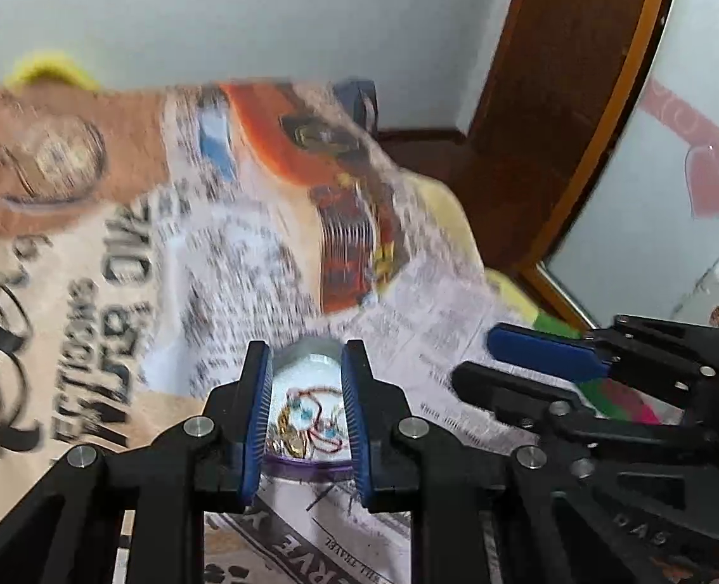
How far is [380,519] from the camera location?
0.697ft

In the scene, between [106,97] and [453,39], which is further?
[453,39]

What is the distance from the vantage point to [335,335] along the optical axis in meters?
0.31

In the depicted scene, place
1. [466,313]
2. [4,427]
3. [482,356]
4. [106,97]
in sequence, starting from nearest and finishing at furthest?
[4,427], [482,356], [466,313], [106,97]

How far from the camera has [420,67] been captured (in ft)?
5.48

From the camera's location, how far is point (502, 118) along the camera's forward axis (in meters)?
1.84

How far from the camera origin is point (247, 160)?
1.757 feet

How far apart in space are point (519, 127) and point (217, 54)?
148.1cm

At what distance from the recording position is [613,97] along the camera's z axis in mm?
851

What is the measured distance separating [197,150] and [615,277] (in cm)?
121.2

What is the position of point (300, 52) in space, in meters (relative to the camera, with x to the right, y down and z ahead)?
(-0.207, -0.915, 1.285)

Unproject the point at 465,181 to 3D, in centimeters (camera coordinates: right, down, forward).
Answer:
(54.6, -54.8, 187.3)

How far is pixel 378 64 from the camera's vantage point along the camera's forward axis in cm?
152.8

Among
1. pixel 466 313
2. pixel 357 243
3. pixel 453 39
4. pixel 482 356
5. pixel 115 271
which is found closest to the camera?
pixel 115 271

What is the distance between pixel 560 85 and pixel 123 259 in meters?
1.92

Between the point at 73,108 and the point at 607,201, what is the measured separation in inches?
53.19

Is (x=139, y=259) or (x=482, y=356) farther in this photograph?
(x=482, y=356)

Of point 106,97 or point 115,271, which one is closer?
point 115,271

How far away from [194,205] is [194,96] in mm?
446

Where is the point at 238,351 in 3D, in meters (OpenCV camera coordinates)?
(-0.088, 0.045, 0.275)

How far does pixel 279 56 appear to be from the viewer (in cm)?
125.0

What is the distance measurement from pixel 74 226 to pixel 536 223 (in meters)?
1.92

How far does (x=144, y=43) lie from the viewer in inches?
36.32
